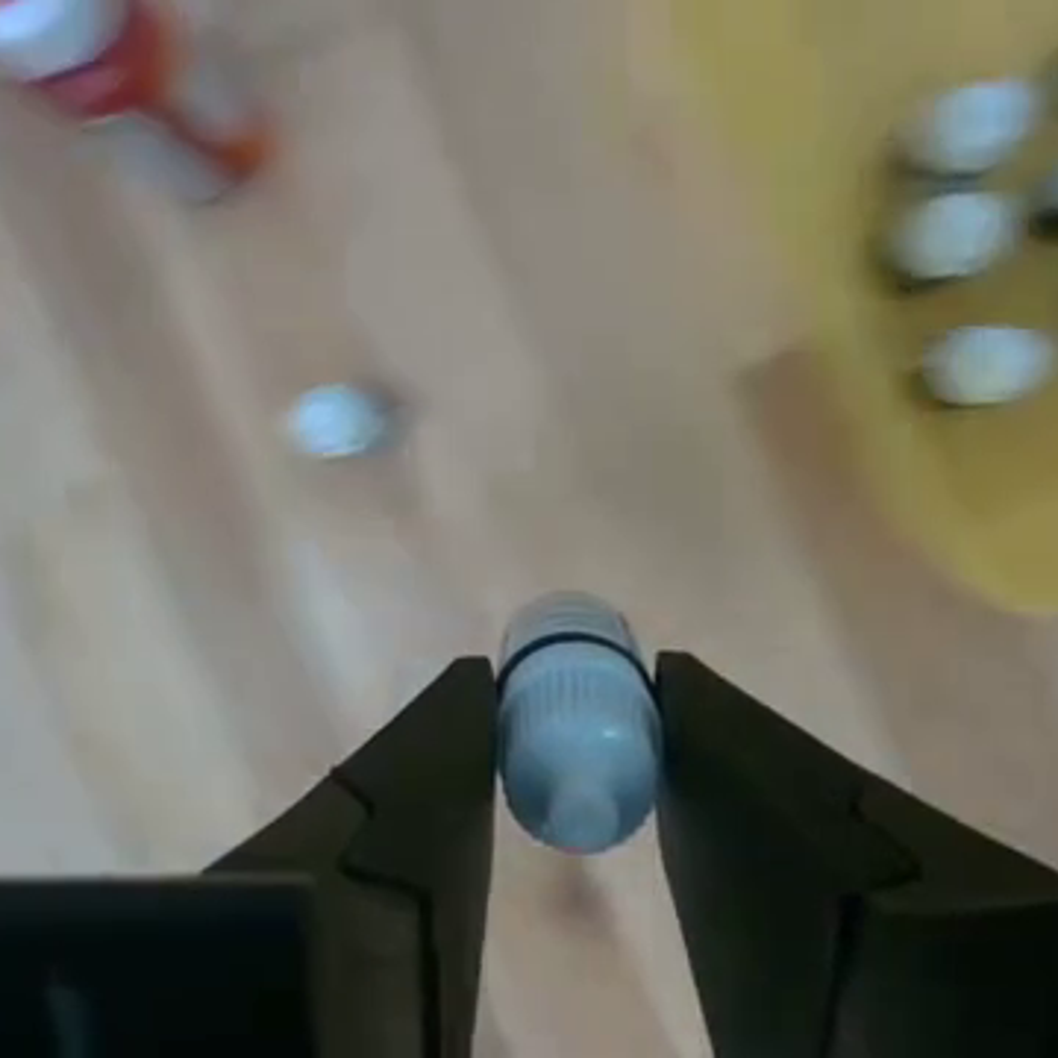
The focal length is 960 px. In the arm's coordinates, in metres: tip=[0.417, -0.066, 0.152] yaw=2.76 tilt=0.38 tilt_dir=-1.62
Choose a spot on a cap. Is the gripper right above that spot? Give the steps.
Cap: at (574, 800)
Spot straight below the gripper: (583, 703)
Gap right in the image ~ 0.000 m
Gap up in the image ~ -0.006 m
Image right, in the arm's axes = (cos(yaw), sin(yaw)) = (cos(2.76), sin(2.76)) = (-0.928, 0.372)
Image up, in the arm's axes = (-sin(yaw), cos(yaw)) = (-0.372, -0.928)
Move = gap right * image right + gap up * image up = 0.000 * (-0.928, 0.372) + (-0.006) * (-0.372, -0.928) = (0.002, 0.006) m
Target = tip + move = (0.417, -0.066) + (0.002, 0.006) = (0.419, -0.060) m
Length of the move = sqrt(0.002**2 + 0.006**2) = 0.006 m
Lined up (within 0.02 m)? 0.006 < 0.02, so yes
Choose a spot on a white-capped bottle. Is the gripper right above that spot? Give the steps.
White-capped bottle: at (333, 421)
Spot straight below the gripper: (583, 703)
Gap right in the image ~ -0.064 m
Gap up in the image ~ 0.049 m
Image right, in the arm's axes = (cos(yaw), sin(yaw)) = (cos(2.76), sin(2.76)) = (-0.928, 0.372)
Image up, in the arm's axes = (-sin(yaw), cos(yaw)) = (-0.372, -0.928)
Move = gap right * image right + gap up * image up = -0.064 * (-0.928, 0.372) + 0.049 * (-0.372, -0.928) = (0.041, -0.069) m
Target = tip + move = (0.417, -0.066) + (0.041, -0.069) = (0.458, -0.135) m
Length of the move = sqrt(0.041**2 + (-0.069)**2) = 0.080 m
Lined up (within 0.02 m)? 0.080 >= 0.02, so no
